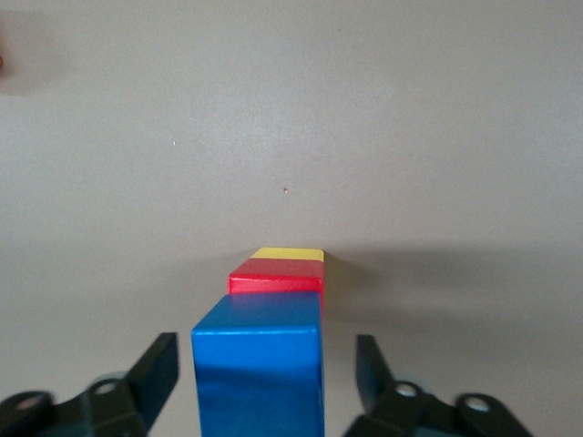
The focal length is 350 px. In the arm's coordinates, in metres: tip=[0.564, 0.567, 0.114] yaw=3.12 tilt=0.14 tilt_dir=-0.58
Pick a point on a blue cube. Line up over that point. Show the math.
Blue cube: at (260, 364)
Going straight down, the gripper lands at: (270, 348)
Gap right in the picture ≈ 0.002 m
Gap up in the picture ≈ 0.007 m (as if seen from straight overhead; perspective puts the point's pixel below the landing spot)
Picture right, in the arm's axes = (cos(yaw), sin(yaw)) = (cos(3.12), sin(3.12)) = (-1.000, 0.022)
Picture up, in the arm's axes = (-sin(yaw), cos(yaw)) = (-0.022, -1.000)
Move = gap right × picture right + gap up × picture up = 0.002 × (-1.000, 0.022) + 0.007 × (-0.022, -1.000) = (-0.002, -0.007) m
Target = tip + move = (0.564, 0.567) + (-0.002, -0.007) = (0.562, 0.560) m
Length of the move = √((-0.002)² + (-0.007)²) = 0.007 m
Lined up to begin with (within 0.02 m)? 0.007 < 0.02, so yes
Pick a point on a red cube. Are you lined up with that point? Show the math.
Red cube: at (276, 273)
Going straight down, the gripper lands at: (270, 348)
Gap right in the picture ≈ -0.001 m
Gap up in the picture ≈ 0.030 m
Picture right, in the arm's axes = (cos(yaw), sin(yaw)) = (cos(3.12), sin(3.12)) = (-1.000, 0.022)
Picture up, in the arm's axes = (-sin(yaw), cos(yaw)) = (-0.022, -1.000)
Move = gap right × picture right + gap up × picture up = -0.001 × (-1.000, 0.022) + 0.030 × (-0.022, -1.000) = (0.000, -0.030) m
Target = tip + move = (0.564, 0.567) + (0.000, -0.030) = (0.564, 0.537) m
Length of the move = √(0.000² + (-0.030)²) = 0.030 m
Lined up (within 0.02 m)? 0.030 ≥ 0.02, so no
